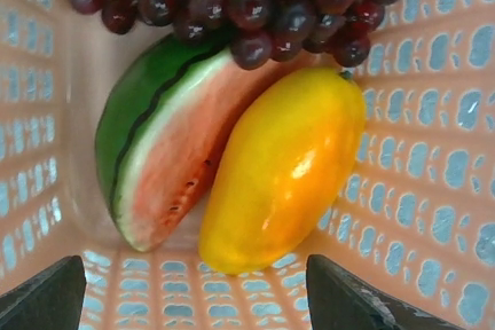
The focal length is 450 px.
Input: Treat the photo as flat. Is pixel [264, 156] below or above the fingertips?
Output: above
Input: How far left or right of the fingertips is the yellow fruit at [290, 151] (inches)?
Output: 1.7 inches to the right
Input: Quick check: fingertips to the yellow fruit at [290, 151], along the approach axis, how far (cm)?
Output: 6.6 centimeters
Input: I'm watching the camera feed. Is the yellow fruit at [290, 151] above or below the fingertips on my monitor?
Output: above
